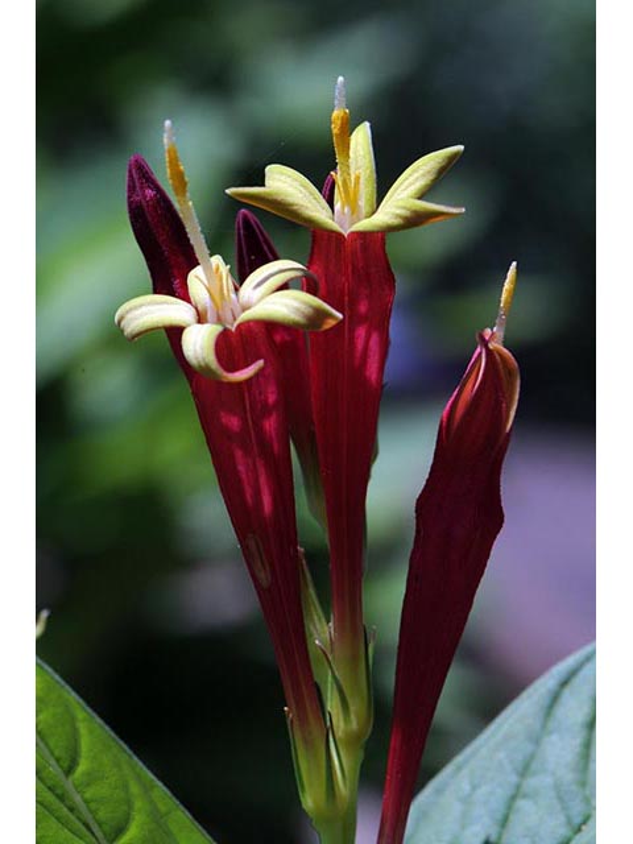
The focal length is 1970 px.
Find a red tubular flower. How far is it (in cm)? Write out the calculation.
Pixel: (354, 347)
Edges: (343, 83), (343, 732)
Size in pixels = 732 − 83 = 649 px
Physical size ≈ 5.1 cm
Depth = focal length × physical size / size in pixels = 1970 × 5.1 / 649 = 15.5 cm
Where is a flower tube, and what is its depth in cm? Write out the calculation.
Pixel: (236, 421)
Edges: (168, 125), (326, 811)
Size in pixels = √((326 − 168)² + (811 − 125)²) = 704 px
Physical size ≈ 5.5 cm
Depth = focal length × physical size / size in pixels = 1970 × 5.5 / 704 = 15.4 cm
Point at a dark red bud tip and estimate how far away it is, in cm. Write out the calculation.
Pixel: (158, 231)
Edges: (133, 156), (183, 298)
Size in pixels = √((183 − 133)² + (298 − 156)²) = 151 px
Physical size ≈ 1.2 cm
Depth = focal length × physical size / size in pixels = 1970 × 1.2 / 151 = 15.7 cm
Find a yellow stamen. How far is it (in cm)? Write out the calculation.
Pixel: (189, 214)
Edges: (165, 120), (219, 310)
Size in pixels = √((219 − 165)² + (310 − 120)²) = 198 px
Physical size ≈ 1.5 cm
Depth = focal length × physical size / size in pixels = 1970 × 1.5 / 198 = 14.9 cm
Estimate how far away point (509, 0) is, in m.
0.203
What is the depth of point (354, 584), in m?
0.157
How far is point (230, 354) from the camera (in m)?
0.152
